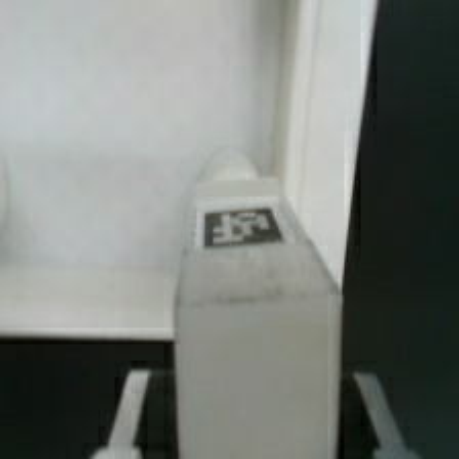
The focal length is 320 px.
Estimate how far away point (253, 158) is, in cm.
15.2
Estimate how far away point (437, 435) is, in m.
0.188
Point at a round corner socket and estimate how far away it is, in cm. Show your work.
Location: (226, 162)
Edges: (205, 165), (250, 163)
Span in the image = sqrt((250 - 205)^2 + (165 - 163)^2) = 45 px
Actual span: about 2.0 cm
Depth = focal length * actual span / span in the image = 320 * 2.0 / 45 = 14.2 cm
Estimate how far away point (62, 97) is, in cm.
14.1
